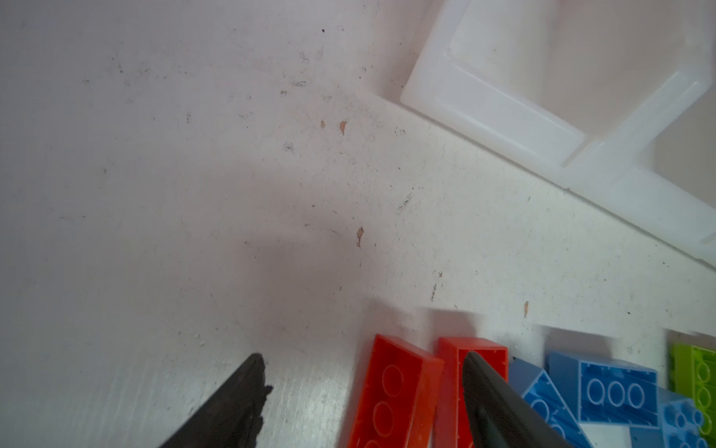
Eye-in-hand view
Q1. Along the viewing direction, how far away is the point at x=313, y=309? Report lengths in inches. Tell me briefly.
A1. Seen from the camera, the point at x=313, y=309 lies at a depth of 5.7 in.

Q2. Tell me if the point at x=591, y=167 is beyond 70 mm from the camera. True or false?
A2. true

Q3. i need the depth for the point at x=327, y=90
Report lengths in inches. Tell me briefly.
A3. The camera sees the point at x=327, y=90 at a depth of 6.3 in.

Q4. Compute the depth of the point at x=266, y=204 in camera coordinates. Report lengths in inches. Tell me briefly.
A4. From the viewpoint of this photo, the point at x=266, y=204 is 5.7 in away.

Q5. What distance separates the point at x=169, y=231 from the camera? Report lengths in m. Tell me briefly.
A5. The range from the camera to the point at x=169, y=231 is 0.134 m.

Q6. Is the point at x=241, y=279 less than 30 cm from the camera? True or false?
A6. true

